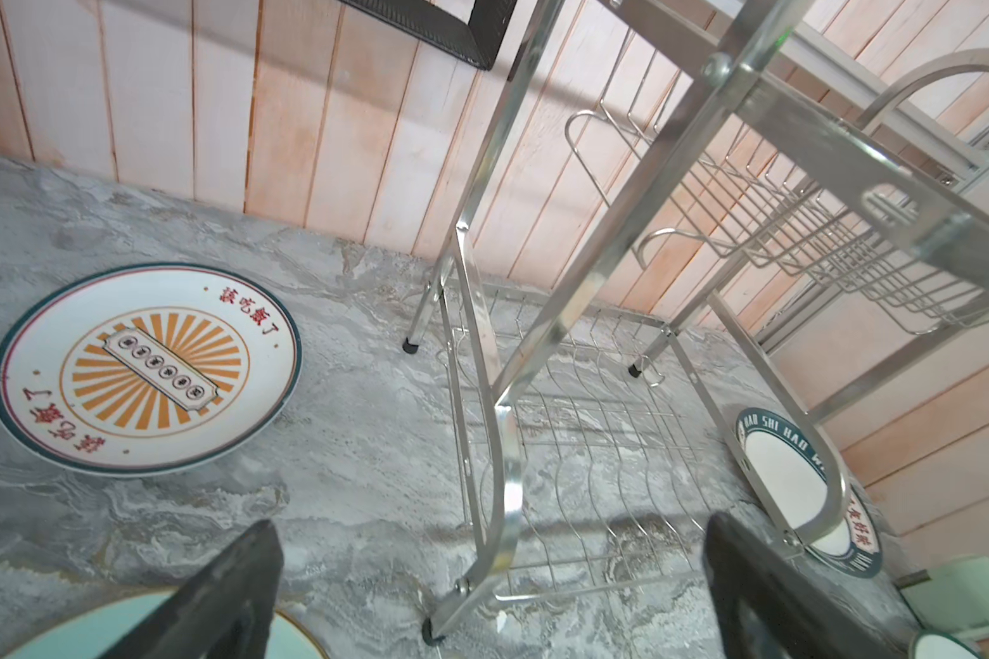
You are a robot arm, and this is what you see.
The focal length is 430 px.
The rack at pixel 581,452 is where the lettered plate at pixel 151,365 has to end up. Which way does it move, left or right?
Options: left | right
right
relative to the camera, is the pale green plate at pixel 79,639 farther or closer than the lettered plate at pixel 151,365?
Options: farther | closer
closer
Take the lettered plate at pixel 151,365 as the reference point: in the frame, is the pale green plate at pixel 79,639 up or down from it?
Options: up | down
down
To get to the rack at pixel 581,452, must the pale green plate at pixel 79,639 move right or left in the picture?
Options: left | right
right
